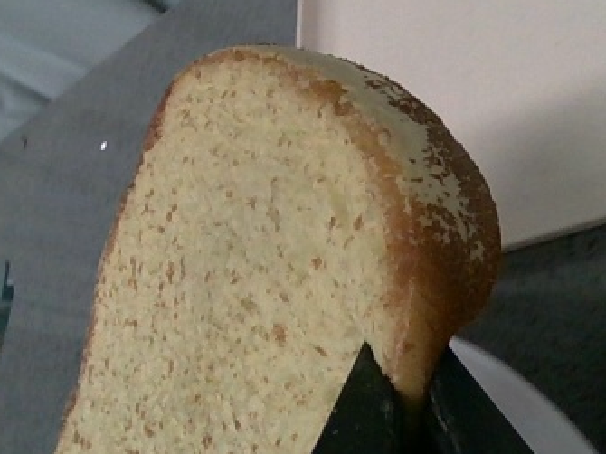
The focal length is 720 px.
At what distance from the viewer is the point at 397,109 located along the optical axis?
10.9 centimetres

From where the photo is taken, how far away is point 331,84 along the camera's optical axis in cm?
11.4

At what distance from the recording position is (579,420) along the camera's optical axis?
0.21 m

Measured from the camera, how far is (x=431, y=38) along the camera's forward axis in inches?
11.76

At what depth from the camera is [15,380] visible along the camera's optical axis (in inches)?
22.74

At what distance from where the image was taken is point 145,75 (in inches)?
20.72

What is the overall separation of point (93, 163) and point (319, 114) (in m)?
0.48

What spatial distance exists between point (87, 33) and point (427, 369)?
54.3cm

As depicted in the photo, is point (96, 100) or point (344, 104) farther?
point (96, 100)

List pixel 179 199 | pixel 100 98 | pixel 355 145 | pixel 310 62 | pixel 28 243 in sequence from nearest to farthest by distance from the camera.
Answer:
pixel 355 145 < pixel 310 62 < pixel 179 199 < pixel 100 98 < pixel 28 243

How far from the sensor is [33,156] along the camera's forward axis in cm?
67.8

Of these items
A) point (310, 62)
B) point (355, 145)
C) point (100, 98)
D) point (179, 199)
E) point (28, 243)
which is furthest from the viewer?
point (28, 243)

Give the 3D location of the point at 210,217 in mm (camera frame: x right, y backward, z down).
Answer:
(-18, -143, -2)

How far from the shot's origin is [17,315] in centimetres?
61.0

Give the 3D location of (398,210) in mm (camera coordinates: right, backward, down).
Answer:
(12, -93, -2)

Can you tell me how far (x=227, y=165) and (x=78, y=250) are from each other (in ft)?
1.41

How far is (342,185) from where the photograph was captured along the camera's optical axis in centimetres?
10.4

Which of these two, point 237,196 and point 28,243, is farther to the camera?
point 28,243

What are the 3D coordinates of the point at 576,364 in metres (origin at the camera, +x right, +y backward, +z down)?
(0.081, -0.212, 0.041)

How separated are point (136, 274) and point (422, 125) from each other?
0.09 m

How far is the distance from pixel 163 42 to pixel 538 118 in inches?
13.39

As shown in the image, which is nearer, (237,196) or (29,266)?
(237,196)

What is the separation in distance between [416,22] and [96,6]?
0.31 m
